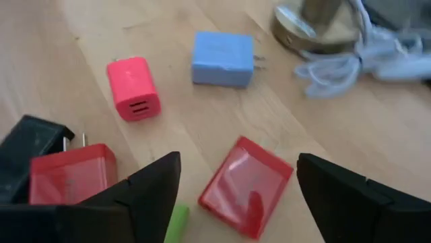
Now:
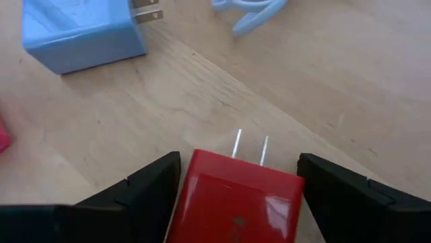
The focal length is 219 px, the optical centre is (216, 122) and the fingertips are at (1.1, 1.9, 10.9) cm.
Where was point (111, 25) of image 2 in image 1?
[245, 68]
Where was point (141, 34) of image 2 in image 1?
[252, 77]
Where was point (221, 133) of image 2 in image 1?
[283, 150]
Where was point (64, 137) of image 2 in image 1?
[188, 119]
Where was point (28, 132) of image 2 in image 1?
[167, 109]
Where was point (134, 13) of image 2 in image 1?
[254, 64]
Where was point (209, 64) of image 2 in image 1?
[283, 107]
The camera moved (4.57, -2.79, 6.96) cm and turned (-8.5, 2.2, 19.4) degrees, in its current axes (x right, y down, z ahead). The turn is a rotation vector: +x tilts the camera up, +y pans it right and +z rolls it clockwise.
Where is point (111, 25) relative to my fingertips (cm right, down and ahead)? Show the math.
In image 1: (245, 68)
Lens distortion: small
Corrected for the turn = (245, 68) rotated by (8.5, -2.2, -19.4) degrees = (212, 27)
Shift in x = 212 - 111 = 101 px
Pixels from centre = 212 - 216 = -4 px
Depth = (focal length * move right - pixels from centre * move ahead) / shift = (219 * 4.57 - (-4) * 6.96) / 101 = (1000.83 - (-27.84)) / 101 = 1028.67 / 101 = 10.2 cm
Right of the camera = (x - centre x) * depth / focal length = (111 - 216) * 10.2 / 219 = -4.9 cm
Down from the camera = (y - centre y) * depth / focal length = (25 - 122) * 10.2 / 219 = -4.5 cm
Offset = (right, down, depth) - fingertips = (-4.9, -4.5, 10.2) - (1.1, 1.9, 10.9) = (-6.0, -6.4, -0.7) cm
If I closed now, would that point be between the fingertips? no
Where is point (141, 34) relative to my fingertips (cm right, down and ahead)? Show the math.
In image 1: (252, 77)
Lens distortion: small
Corrected for the turn = (252, 77) rotated by (8.5, -2.2, -19.4) degrees = (222, 34)
Shift in x = 222 - 141 = 81 px
Pixels from centre = 222 - 216 = 6 px
Depth = (focal length * move right - pixels from centre * move ahead) / shift = (219 * 4.57 - 6 * 6.96) / 81 = (1000.83 - 41.76) / 81 = 959.07 / 81 = 11.8 cm
Right of the camera = (x - centre x) * depth / focal length = (141 - 216) * 11.8 / 219 = -4.0 cm
Down from the camera = (y - centre y) * depth / focal length = (34 - 122) * 11.8 / 219 = -4.7 cm
Offset = (right, down, depth) - fingertips = (-4.0, -4.7, 11.8) - (1.1, 1.9, 10.9) = (-5.1, -6.6, 0.9) cm
If I closed now, would that point be between the fingertips? no
